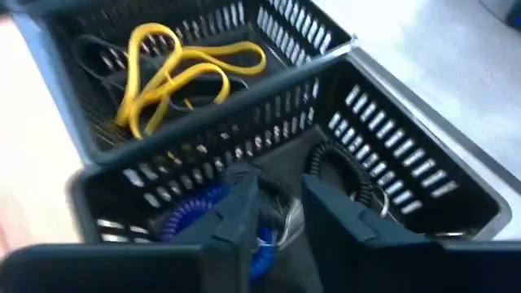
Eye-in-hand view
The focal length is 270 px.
> As seen from the camera, a string stretched from the blue coil at (192, 214) to the gripper would run in which direction, left or right?
right
> Which of the blue coil at (192, 214) or the black coil at (330, 151) survives longer if the picture is cropped upward from its bottom?
the black coil
> Seen from the camera, does reaching the blue coil at (192, 214) from its right put the hand between the black coil at (330, 151) and the blue coil at (192, 214)?
yes
> Suppose the image is rotated 180 degrees. Which of the blue coil at (192, 214) or the black coil at (330, 151) would end up nearer the bottom edge?
the black coil
